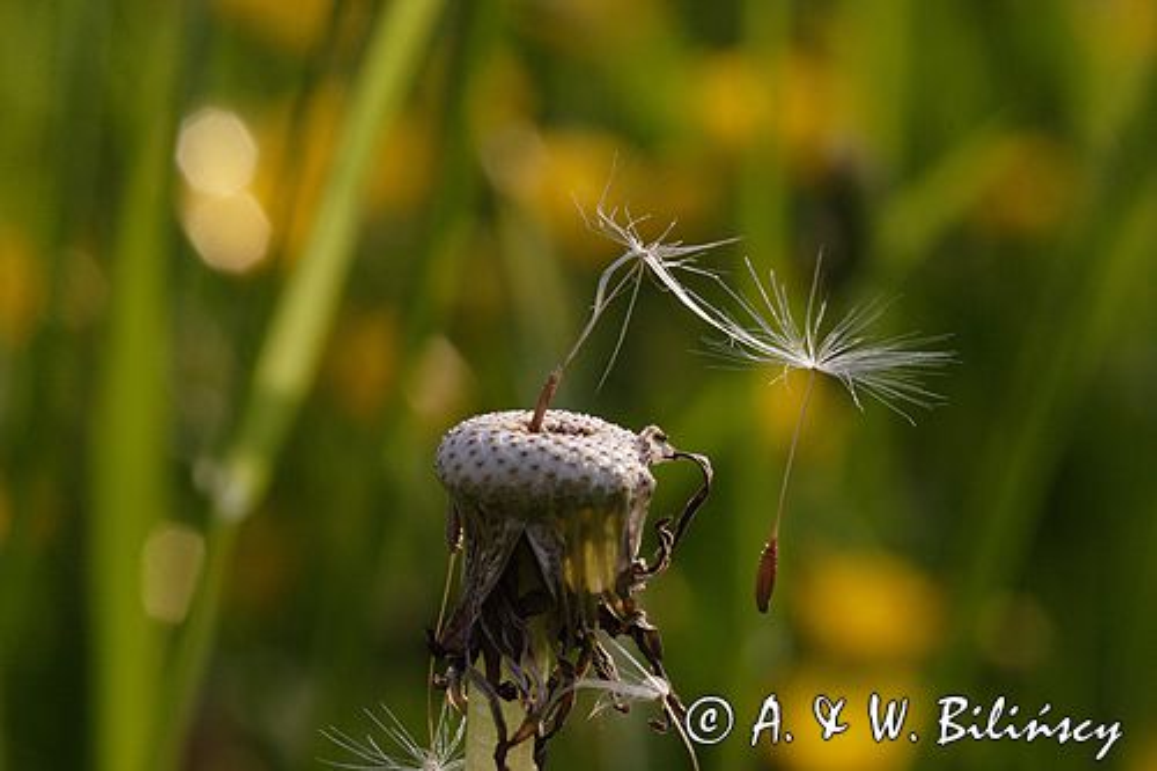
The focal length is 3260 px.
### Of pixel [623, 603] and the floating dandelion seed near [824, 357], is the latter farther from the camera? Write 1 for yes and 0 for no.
1

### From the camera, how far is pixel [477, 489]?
11.9 cm

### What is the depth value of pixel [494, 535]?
12.2 cm

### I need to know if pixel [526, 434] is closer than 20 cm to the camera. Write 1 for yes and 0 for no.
1

